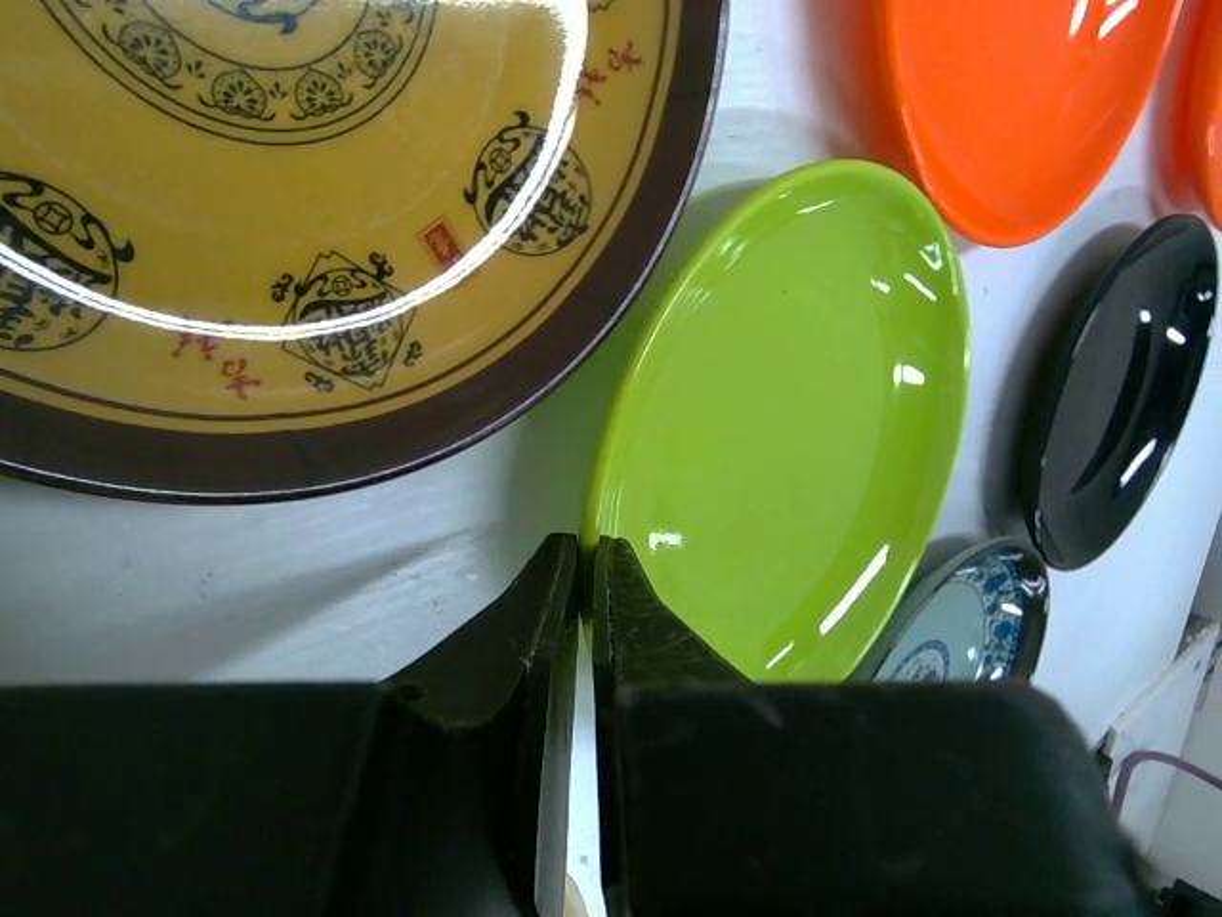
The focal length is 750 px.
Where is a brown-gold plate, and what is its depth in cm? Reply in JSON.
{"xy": [273, 163], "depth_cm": 11.0}
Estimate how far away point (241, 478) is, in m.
0.110
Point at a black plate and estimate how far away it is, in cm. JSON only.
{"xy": [1110, 405], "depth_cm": 32.3}
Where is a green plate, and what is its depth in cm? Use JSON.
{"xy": [783, 440], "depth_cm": 19.7}
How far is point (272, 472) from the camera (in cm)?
11.3
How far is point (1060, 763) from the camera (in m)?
0.032
